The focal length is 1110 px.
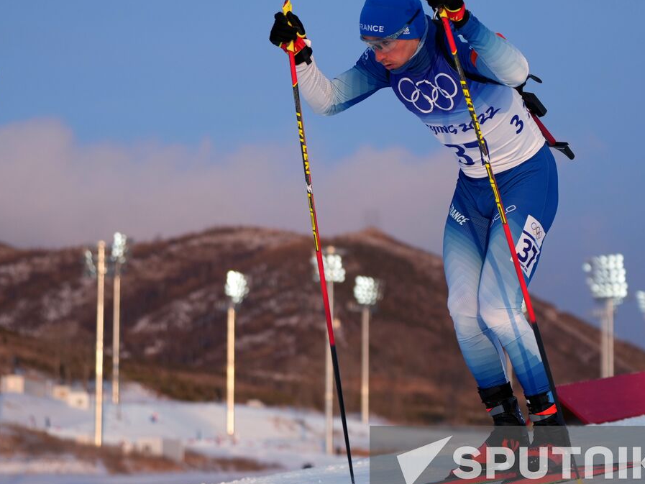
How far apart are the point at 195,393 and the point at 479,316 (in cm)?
6410

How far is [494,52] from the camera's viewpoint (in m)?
4.39

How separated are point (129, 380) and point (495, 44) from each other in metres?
63.8

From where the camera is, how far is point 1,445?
42641 millimetres

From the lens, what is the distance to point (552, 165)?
16.1ft

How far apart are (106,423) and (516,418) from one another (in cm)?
4731

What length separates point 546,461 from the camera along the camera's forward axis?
4.40 m

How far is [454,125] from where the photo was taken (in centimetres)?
476

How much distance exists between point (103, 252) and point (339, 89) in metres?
40.1

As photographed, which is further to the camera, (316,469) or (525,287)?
(316,469)

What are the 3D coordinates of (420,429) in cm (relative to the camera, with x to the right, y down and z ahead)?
(117, 224, 1323)

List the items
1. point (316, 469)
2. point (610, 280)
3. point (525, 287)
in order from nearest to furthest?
point (525, 287), point (316, 469), point (610, 280)

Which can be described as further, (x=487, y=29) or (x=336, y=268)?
(x=336, y=268)

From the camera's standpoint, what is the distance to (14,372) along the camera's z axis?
2424 inches

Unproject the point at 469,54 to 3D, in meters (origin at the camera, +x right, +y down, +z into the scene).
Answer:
(0.62, -0.79, 4.67)

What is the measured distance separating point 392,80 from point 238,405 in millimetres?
57869

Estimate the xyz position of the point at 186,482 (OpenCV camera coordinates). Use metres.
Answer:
(-4.29, 7.59, 35.19)

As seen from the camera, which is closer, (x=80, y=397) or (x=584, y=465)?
(x=584, y=465)

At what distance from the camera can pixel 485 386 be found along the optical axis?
4783 mm

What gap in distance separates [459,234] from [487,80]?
0.68 m

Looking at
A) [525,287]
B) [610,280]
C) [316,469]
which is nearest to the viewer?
[525,287]

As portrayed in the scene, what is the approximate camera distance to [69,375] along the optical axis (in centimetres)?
6498

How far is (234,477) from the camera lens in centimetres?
3780
